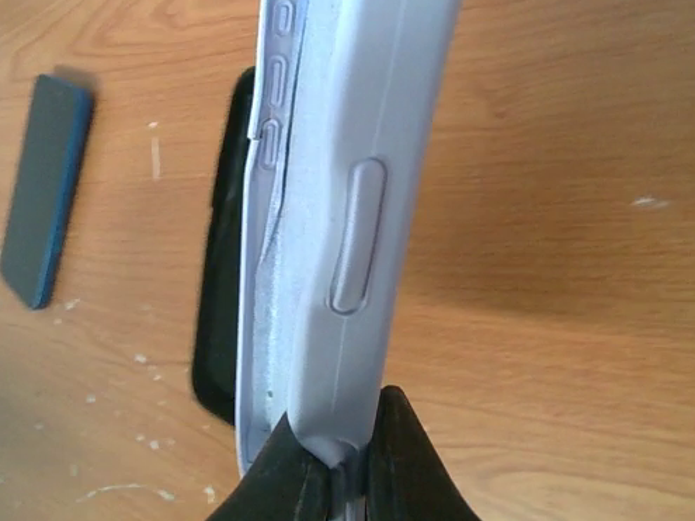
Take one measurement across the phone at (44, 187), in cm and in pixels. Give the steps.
Physical span ≈ 14.6 cm
Edge pixels: (22, 301), (66, 80)
Span in pixels = sqrt((66 - 22)^2 + (301 - 80)^2) = 225 px
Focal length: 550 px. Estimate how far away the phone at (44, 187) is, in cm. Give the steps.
Depth = focal length * physical span / span in pixels = 550 * 14.6 / 225 = 35.7 cm
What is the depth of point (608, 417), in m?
0.152
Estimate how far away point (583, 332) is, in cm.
15.8
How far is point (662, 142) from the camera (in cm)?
14.9
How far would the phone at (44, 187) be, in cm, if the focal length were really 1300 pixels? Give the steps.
Depth = focal length * physical span / span in pixels = 1300 * 14.6 / 225 = 84.4 cm
